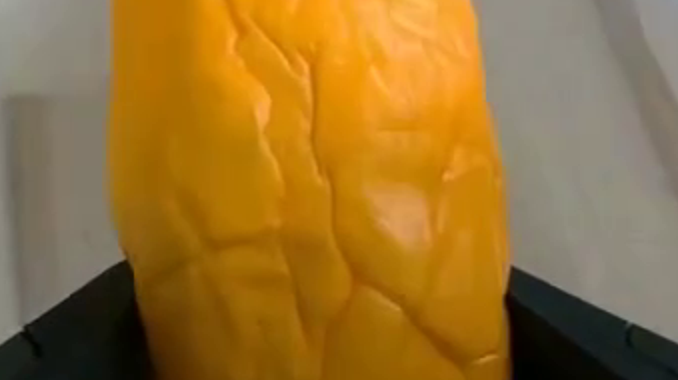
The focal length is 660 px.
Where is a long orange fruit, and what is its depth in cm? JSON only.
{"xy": [313, 175], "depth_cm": 7.2}
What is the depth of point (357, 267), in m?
0.071
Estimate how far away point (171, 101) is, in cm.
7.7
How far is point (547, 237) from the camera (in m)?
0.160
